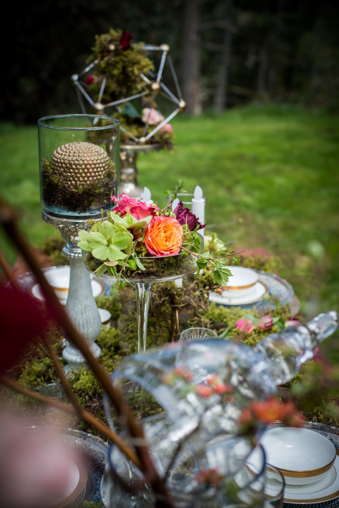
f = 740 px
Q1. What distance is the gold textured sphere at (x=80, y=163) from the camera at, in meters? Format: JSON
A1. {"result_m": 1.236}

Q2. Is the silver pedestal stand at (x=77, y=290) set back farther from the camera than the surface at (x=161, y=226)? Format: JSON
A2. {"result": true}

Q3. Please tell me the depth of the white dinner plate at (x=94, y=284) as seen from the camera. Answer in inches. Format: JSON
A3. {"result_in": 65.3}

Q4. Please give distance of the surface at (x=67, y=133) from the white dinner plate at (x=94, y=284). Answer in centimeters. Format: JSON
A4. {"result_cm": 48.9}

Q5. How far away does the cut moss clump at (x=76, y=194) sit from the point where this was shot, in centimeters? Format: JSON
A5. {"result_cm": 124.6}

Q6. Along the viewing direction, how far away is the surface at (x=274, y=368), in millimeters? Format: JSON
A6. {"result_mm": 808}

